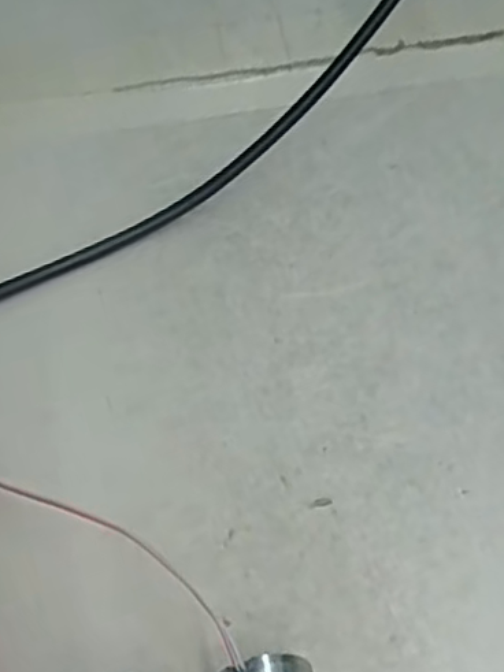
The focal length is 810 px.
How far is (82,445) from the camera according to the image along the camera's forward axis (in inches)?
9.33

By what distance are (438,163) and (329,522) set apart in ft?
0.44

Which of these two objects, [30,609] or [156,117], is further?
[156,117]

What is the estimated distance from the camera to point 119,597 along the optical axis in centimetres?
21.5

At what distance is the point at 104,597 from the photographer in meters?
0.21

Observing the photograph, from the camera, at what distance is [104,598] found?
215 mm

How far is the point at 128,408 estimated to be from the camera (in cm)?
24.3

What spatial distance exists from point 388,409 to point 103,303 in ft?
0.31

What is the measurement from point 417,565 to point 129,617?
79mm

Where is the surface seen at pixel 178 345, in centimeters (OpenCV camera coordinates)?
(-2.3, 0.3, 25.1)

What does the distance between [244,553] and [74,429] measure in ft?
0.20

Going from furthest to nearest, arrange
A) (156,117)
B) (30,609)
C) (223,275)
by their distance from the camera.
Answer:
(156,117) → (223,275) → (30,609)

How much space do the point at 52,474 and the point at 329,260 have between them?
0.11m

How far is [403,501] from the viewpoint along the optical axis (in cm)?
23.1

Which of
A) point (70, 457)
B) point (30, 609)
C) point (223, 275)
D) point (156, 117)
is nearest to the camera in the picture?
point (30, 609)

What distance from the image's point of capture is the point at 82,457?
0.24 metres

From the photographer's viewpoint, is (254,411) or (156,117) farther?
(156,117)

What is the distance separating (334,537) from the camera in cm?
22.7

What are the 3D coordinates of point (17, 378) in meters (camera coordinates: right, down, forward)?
(-0.071, 0.013, 0.243)

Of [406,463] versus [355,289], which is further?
[355,289]

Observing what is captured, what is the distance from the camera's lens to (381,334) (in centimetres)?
25.6

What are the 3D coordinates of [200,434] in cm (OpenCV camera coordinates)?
(-1.5, 2.9, 24.0)
